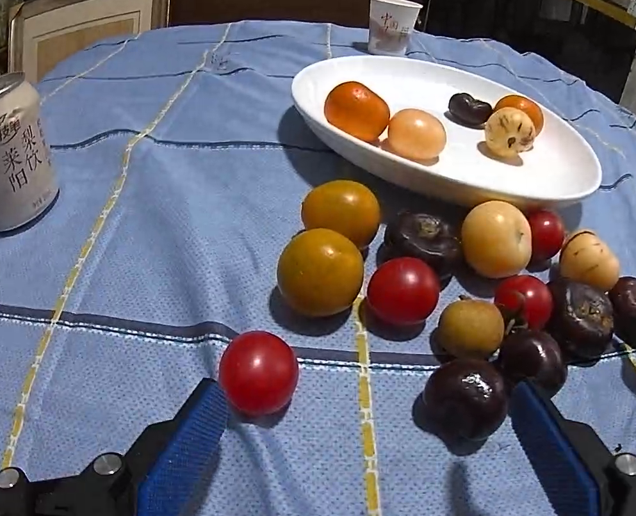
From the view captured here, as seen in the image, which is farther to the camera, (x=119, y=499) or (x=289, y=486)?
(x=289, y=486)

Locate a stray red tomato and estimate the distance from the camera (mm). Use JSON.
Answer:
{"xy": [259, 373], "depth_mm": 128}

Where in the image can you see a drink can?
(5,157)

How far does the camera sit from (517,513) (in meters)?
0.110

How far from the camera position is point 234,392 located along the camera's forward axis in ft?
0.415

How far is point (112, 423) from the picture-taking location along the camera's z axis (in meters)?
0.130

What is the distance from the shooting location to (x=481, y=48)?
0.598 meters

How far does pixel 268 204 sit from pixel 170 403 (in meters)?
0.129

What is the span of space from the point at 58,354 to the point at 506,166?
31.8cm

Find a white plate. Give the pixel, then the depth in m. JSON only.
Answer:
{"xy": [502, 190], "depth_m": 0.191}

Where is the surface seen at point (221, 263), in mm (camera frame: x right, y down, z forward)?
(-47, 2, 190)

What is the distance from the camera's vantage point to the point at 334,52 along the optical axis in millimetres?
479

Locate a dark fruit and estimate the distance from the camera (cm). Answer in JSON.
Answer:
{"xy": [464, 398], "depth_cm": 12.5}

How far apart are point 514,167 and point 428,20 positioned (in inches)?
44.68

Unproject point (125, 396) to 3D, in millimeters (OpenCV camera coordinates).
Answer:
(-80, 54, 139)

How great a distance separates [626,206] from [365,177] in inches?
9.40

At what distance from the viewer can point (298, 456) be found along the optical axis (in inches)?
5.00

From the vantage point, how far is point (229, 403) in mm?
139

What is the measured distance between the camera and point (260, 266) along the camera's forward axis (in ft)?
0.635

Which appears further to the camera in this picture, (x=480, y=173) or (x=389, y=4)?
(x=389, y=4)

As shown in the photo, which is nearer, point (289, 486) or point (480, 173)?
point (289, 486)

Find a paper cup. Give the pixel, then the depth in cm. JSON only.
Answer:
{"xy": [393, 25], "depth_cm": 45.2}
